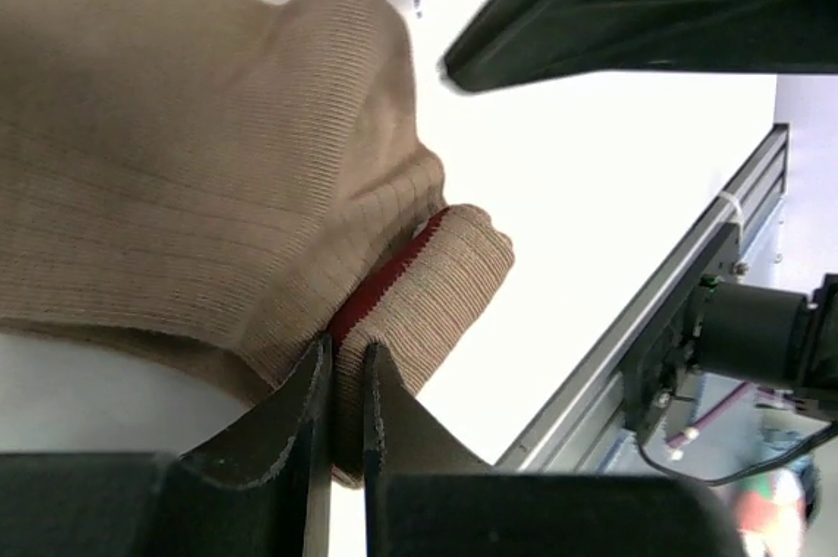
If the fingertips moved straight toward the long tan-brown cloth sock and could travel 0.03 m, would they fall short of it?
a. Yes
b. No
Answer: a.
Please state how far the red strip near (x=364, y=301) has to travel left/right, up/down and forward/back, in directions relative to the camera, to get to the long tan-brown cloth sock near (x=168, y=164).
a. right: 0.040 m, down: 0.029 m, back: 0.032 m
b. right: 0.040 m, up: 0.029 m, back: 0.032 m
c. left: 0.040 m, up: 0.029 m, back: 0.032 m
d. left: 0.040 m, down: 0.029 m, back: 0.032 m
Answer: c.
